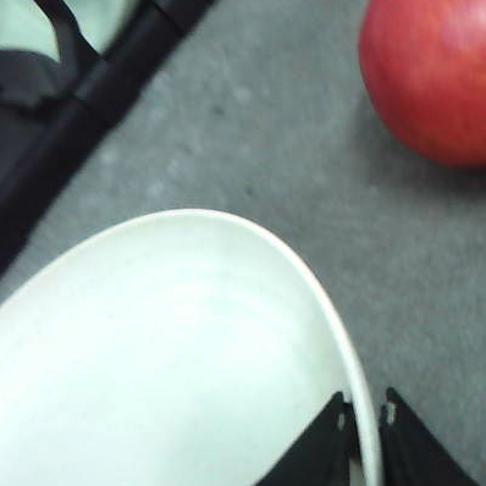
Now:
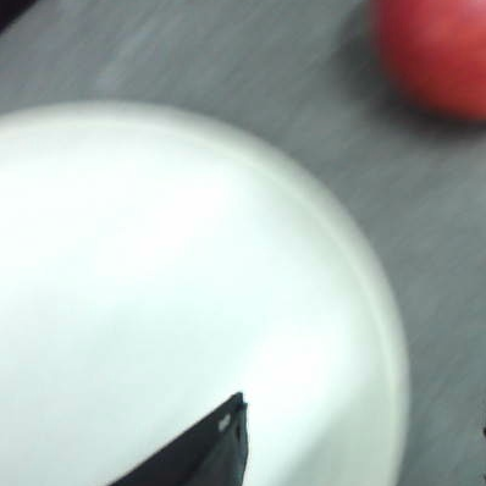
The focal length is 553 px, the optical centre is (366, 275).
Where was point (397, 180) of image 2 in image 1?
[435, 253]
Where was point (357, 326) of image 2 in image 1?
hidden
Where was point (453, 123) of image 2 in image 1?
out of view
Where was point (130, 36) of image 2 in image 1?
[159, 174]
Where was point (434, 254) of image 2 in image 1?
out of view
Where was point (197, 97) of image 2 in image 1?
hidden
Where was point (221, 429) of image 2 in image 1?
on the gripper
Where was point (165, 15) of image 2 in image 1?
[190, 146]
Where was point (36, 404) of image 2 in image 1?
out of view
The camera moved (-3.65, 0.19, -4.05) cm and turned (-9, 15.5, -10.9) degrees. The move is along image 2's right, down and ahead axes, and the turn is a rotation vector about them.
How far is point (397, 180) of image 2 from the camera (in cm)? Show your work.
Same point in image 1: (435, 253)
Lens distortion: small
Corrected for the turn = (435, 253) rotated by (9, -15.5, 10.9) degrees = (296, 164)
Shift in x = 296 − 397 = -101 px
Pixels from centre = 296 − 366 = -70 px
Depth = (focal length × move right − pixels from centre × move ahead) ÷ shift = (553 × (-3.65) − (-70) × (-4.05)) ÷ (-101) = (-2018.45 − 283.5) ÷ (-101) = -2301.95 ÷ (-101) = 22.8 cm
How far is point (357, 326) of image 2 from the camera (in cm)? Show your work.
Same point in image 1: hidden, so can't triangulate
Depth ≈ 20.8 cm
